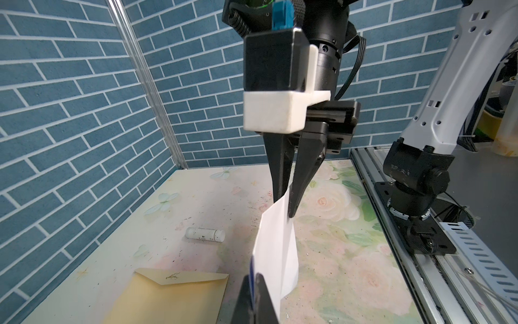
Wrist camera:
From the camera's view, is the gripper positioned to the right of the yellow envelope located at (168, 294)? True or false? true
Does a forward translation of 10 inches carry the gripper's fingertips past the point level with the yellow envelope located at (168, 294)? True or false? true
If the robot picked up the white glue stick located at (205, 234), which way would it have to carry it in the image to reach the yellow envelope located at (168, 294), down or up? down
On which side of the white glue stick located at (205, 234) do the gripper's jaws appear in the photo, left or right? right
